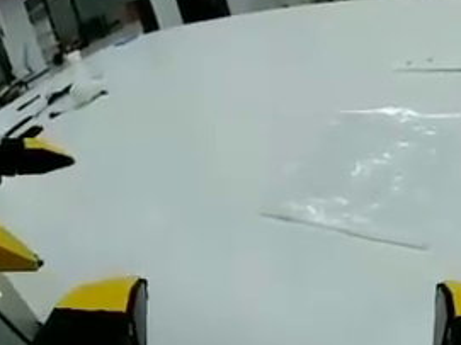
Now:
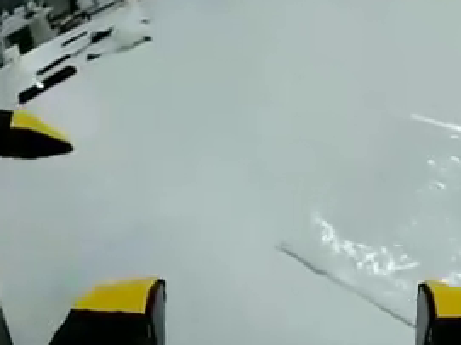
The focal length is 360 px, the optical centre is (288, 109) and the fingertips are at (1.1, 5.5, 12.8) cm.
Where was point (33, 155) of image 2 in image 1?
[45, 170]
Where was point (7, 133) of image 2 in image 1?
[23, 153]
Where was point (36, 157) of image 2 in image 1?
[47, 171]
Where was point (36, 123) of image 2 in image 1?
[45, 144]
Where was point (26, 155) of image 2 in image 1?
[39, 171]
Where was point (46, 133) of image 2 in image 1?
[55, 151]
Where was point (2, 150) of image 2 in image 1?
[19, 168]
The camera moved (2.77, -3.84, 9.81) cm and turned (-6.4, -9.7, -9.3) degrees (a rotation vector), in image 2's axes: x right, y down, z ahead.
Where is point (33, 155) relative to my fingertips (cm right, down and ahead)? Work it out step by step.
In image 1: (45, 170)
Lens distortion: too large to triangulate
Estimated depth ≈ 20.1 cm
Right of the camera ≈ -17.6 cm
Down from the camera ≈ 3.2 cm
Offset = (right, down, depth) - fingertips = (-17.6, 3.2, 20.1) - (1.1, 5.5, 12.8) = (-18.7, -2.3, 7.3) cm
If I closed now, would that point be between the fingertips? no
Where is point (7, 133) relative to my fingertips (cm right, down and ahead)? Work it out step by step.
In image 1: (23, 153)
Lens distortion: too large to triangulate
Estimated depth ≈ 18.6 cm
Right of the camera ≈ -18.7 cm
Down from the camera ≈ 1.6 cm
Offset = (right, down, depth) - fingertips = (-18.7, 1.6, 18.6) - (1.1, 5.5, 12.8) = (-19.8, -3.9, 5.8) cm
If I closed now, would that point be between the fingertips? no
